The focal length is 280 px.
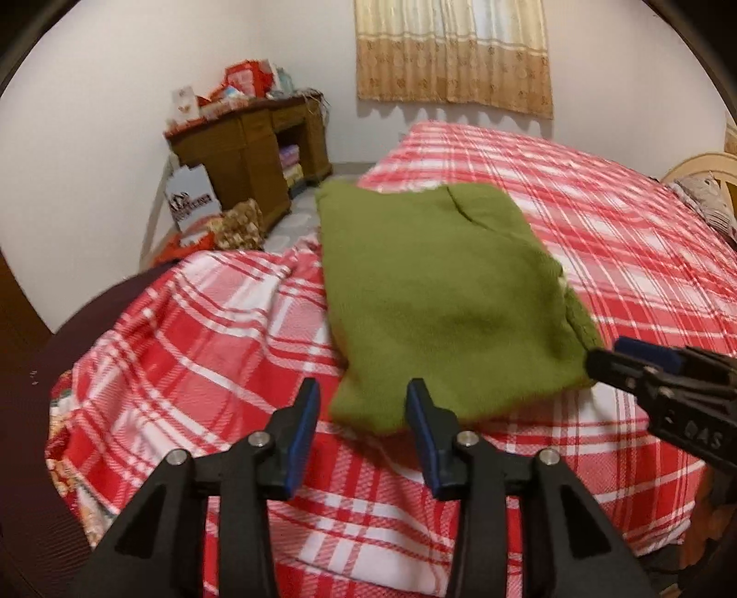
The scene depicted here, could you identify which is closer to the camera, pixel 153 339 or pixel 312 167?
pixel 153 339

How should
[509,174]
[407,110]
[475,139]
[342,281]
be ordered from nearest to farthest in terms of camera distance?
[342,281]
[509,174]
[475,139]
[407,110]

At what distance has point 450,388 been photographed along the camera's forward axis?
0.135 m

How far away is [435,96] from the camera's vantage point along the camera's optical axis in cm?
145.7

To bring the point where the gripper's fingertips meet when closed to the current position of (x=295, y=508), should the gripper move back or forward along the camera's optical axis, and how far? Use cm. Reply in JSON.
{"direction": "back", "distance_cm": 2.3}

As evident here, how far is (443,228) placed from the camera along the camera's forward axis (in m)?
0.195

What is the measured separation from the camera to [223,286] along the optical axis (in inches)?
8.90

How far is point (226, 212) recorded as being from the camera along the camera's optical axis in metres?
1.290

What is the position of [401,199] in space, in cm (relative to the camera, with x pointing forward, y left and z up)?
(24.5, -4.0, 10.5)

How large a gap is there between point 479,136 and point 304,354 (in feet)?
3.295

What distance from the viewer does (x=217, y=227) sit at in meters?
1.196

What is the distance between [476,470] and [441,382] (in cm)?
7.6

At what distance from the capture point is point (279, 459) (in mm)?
71

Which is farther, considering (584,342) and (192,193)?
(192,193)

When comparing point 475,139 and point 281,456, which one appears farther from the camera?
point 475,139

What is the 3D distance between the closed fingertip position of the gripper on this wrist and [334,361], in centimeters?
4.4

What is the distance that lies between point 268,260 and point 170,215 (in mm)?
1509

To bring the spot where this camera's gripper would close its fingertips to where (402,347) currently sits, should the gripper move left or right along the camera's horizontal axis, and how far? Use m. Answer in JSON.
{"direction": "right", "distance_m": 0.022}

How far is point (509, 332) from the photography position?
14.3cm

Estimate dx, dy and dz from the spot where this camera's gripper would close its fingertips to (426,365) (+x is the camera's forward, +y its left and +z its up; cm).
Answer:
(0.8, -3.5, 0.7)

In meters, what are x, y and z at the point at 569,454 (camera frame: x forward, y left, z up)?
(0.116, -0.126, -0.085)

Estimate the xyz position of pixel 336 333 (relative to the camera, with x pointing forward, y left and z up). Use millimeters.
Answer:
(160, 13, -12)

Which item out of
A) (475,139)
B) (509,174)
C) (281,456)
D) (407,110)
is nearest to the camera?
(281,456)

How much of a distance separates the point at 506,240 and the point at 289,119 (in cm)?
175.0

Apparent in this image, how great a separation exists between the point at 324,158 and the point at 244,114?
990 millimetres

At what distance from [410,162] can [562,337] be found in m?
0.491

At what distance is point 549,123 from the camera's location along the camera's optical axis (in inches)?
52.01
